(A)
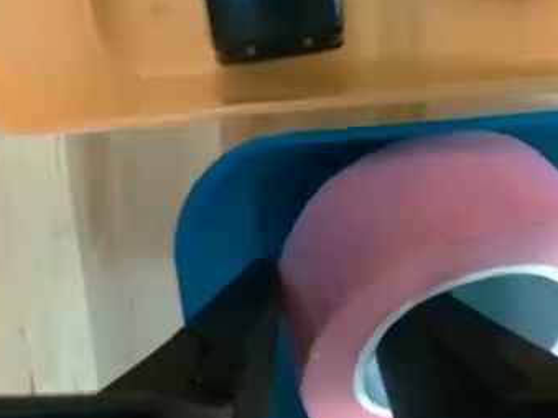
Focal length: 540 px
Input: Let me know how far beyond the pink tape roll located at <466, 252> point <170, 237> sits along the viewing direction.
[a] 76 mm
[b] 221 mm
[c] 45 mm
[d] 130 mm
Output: a
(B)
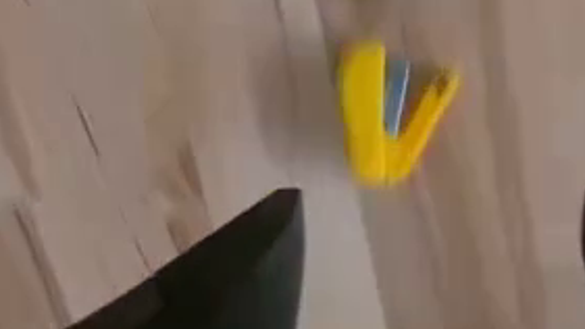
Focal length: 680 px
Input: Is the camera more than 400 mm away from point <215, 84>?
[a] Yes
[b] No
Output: b
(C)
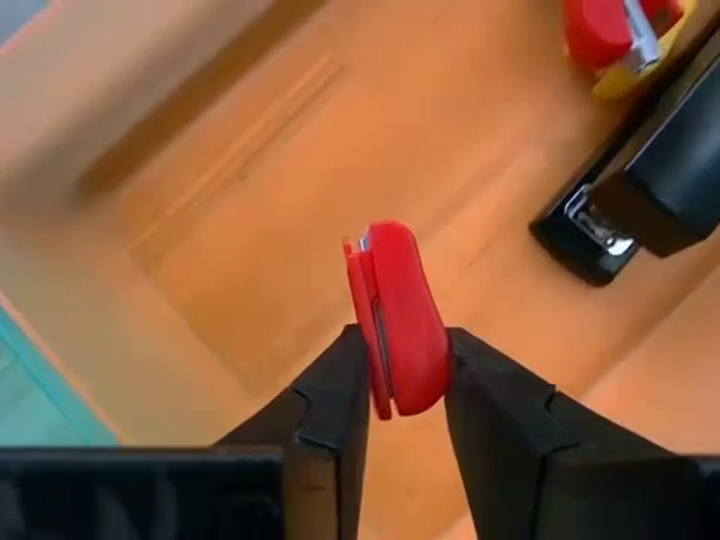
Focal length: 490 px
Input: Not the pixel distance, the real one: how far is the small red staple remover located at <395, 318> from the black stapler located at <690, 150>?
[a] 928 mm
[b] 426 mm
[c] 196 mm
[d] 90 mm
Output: d
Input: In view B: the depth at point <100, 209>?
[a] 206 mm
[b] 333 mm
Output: a
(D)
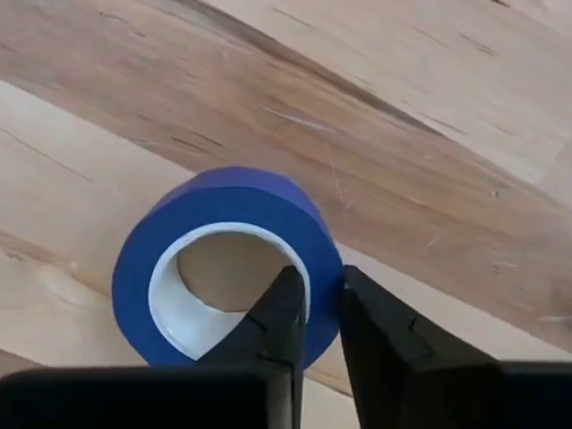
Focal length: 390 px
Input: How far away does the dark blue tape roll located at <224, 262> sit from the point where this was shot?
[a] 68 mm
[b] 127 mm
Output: b
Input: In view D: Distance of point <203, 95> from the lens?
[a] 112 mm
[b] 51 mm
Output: a
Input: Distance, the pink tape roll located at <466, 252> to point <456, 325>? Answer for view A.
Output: 11 mm
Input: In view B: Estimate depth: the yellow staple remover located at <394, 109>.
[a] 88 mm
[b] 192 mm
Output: b
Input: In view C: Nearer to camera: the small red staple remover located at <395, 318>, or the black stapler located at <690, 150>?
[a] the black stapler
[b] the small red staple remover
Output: b
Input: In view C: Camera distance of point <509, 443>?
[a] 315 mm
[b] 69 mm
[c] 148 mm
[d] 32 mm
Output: b
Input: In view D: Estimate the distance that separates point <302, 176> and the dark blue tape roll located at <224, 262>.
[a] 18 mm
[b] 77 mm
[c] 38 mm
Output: c
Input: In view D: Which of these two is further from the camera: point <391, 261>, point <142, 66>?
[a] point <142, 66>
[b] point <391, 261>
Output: b
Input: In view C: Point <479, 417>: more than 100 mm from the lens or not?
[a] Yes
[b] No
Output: b
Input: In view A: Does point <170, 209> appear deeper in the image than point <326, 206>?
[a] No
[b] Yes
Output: b
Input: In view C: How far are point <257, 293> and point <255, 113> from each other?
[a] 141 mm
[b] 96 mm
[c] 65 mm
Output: c
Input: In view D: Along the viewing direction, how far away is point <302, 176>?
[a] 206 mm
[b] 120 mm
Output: b
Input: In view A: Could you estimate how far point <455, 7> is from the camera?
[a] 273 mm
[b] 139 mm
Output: b
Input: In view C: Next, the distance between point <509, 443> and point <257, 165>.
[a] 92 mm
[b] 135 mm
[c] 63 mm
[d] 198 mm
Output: b
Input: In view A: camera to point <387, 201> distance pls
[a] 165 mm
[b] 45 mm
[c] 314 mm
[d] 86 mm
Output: d
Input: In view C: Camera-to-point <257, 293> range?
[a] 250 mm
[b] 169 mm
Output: b
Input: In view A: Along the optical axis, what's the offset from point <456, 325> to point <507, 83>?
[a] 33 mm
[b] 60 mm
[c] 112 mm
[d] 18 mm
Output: b
